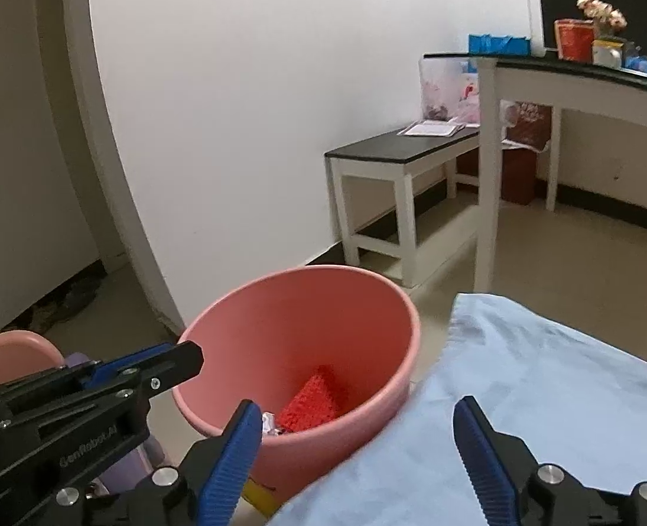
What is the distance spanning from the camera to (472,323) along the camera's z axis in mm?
306

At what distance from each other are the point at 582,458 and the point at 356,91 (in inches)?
50.68

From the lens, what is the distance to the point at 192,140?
84.3 cm

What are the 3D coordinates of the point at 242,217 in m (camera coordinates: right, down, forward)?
(-0.230, -0.133, 1.015)

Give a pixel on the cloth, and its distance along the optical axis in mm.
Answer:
(570,443), 190 mm

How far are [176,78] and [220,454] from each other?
2.976 ft

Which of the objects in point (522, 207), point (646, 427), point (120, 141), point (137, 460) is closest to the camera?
point (646, 427)

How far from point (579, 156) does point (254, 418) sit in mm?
1985

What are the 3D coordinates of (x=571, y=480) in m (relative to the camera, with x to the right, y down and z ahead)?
(0.056, 0.048, 0.057)

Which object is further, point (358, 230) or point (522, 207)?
point (522, 207)

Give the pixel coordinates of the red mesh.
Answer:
[313,399]

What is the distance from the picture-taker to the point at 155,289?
0.979 metres

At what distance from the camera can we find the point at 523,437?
207 mm

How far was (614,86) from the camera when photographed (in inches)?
18.63

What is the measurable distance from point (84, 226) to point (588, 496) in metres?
2.174

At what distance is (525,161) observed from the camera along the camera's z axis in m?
1.568

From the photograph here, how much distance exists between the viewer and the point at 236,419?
10.0 centimetres

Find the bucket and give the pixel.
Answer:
(257, 337)

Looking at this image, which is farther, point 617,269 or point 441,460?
point 617,269

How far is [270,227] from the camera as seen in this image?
1.100 m
